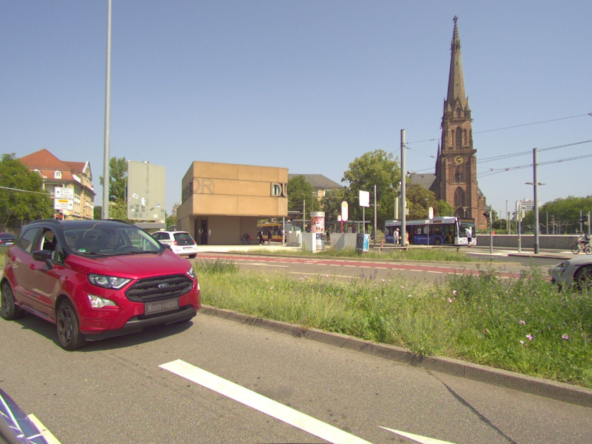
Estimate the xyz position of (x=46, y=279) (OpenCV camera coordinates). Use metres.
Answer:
(-3.35, 0.75, 4.97)

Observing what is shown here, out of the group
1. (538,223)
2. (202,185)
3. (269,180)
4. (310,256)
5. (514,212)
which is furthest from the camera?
(269,180)

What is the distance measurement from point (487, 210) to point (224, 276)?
960 inches

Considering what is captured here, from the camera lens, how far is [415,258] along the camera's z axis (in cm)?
1753

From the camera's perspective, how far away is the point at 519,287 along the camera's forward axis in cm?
563

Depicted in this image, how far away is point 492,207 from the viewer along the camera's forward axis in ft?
89.1

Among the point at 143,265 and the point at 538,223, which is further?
the point at 538,223

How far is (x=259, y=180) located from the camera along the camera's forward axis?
35.6 meters

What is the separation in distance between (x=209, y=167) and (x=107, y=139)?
21.9m

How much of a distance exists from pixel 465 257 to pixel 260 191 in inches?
873

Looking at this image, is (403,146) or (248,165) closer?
(403,146)

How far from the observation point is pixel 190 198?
3483 centimetres

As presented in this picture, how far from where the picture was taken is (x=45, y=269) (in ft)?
16.5

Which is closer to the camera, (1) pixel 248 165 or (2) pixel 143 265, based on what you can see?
(2) pixel 143 265

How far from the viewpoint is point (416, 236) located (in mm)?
40415

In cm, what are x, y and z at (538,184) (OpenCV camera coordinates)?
(1682, -252, 2559)

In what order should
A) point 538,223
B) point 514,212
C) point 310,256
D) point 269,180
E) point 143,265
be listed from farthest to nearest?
1. point 269,180
2. point 514,212
3. point 538,223
4. point 310,256
5. point 143,265

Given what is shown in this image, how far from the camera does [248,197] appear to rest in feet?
115

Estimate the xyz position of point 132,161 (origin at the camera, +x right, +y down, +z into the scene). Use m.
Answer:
(-4.58, -1.65, 10.33)

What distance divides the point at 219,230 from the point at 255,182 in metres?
6.26

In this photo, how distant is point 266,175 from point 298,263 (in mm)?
20089

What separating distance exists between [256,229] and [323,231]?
1339 cm

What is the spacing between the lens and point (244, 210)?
3490 centimetres
